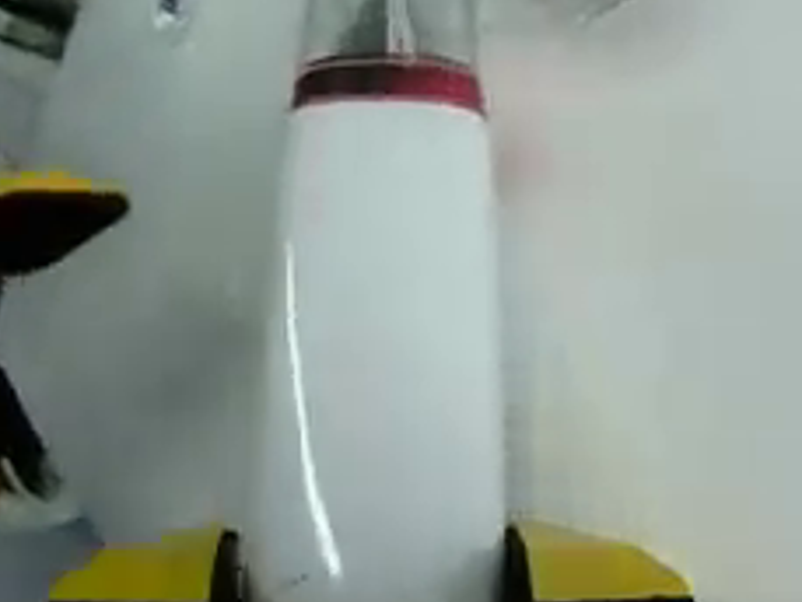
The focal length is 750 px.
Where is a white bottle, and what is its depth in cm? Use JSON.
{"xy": [379, 418], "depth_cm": 9.9}
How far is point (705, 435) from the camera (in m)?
0.11
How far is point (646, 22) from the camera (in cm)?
13.8
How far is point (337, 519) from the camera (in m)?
0.09
